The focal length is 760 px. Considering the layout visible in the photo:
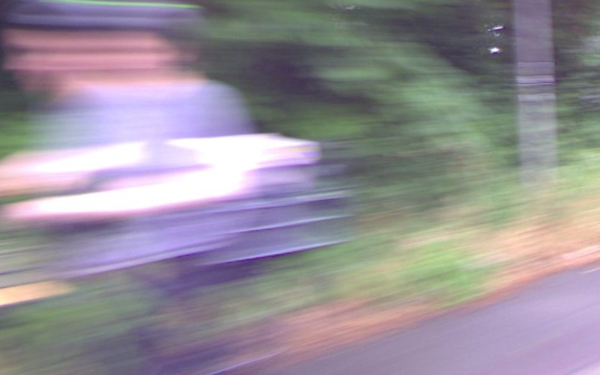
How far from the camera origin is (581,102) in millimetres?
9666

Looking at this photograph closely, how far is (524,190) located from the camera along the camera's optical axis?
21.2 ft

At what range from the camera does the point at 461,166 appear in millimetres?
6304

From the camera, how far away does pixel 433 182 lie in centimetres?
601

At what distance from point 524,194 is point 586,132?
7.58ft

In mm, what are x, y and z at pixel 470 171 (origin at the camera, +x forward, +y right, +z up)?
(6586, 1468, 143)

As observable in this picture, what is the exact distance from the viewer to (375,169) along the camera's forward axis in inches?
244

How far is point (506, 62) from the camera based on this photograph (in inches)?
335

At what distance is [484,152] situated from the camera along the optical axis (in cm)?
681

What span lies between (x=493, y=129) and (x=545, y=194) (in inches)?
45.4

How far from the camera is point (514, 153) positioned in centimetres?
766

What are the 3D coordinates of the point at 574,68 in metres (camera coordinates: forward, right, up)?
(9.41, 3.43, 1.42)

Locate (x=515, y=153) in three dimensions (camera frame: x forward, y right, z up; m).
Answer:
(7.97, 2.25, 0.35)

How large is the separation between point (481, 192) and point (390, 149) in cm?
136

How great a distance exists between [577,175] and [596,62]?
2.59 meters

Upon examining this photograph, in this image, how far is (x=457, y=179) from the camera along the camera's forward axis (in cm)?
585
